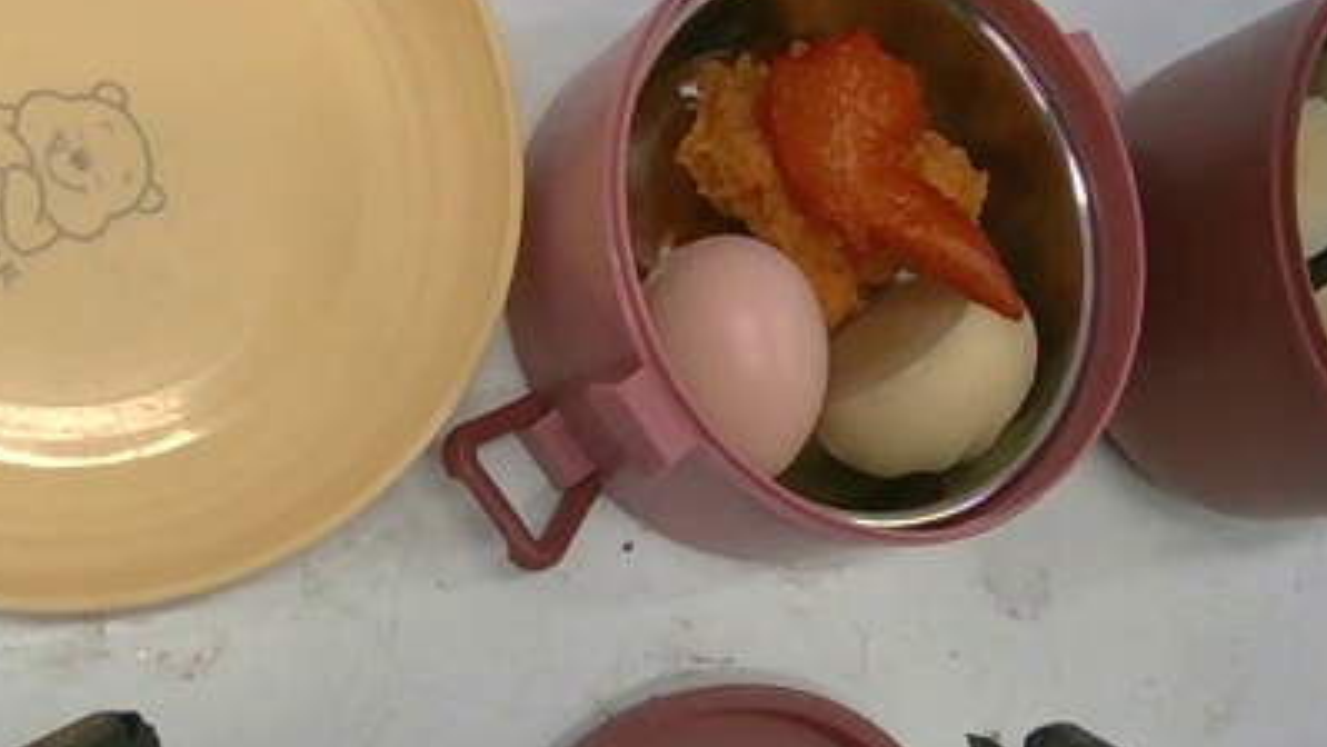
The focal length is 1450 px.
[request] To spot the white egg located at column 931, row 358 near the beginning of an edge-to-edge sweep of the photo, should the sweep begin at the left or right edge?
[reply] Right.
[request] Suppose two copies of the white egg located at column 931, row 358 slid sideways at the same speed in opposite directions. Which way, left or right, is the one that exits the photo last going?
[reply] Left.
